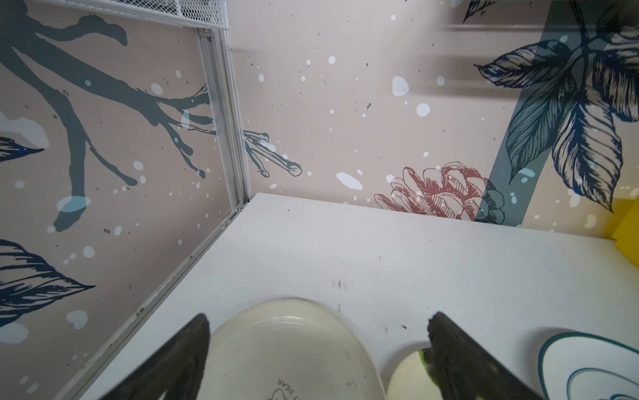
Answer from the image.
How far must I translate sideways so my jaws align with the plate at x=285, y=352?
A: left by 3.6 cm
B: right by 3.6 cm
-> A
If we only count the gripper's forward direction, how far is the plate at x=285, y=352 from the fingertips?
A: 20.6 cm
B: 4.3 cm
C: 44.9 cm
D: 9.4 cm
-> D
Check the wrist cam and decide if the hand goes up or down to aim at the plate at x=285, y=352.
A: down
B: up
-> A
